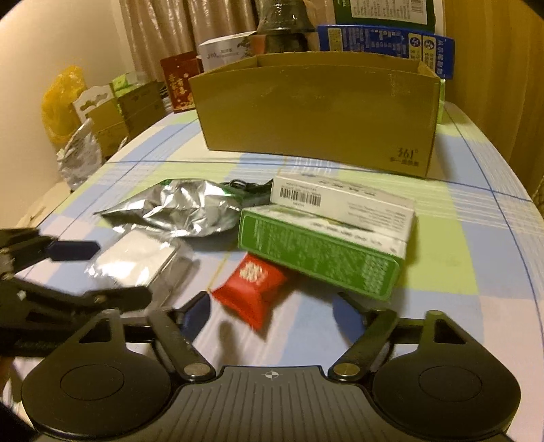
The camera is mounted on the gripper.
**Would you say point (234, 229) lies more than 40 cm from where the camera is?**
nope

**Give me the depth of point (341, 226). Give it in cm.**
17.8 cm

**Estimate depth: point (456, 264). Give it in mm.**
180 mm

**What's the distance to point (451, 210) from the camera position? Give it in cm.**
22.8 cm

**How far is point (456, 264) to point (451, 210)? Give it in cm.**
8.0 cm

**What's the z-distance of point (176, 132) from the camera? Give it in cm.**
50.4 cm

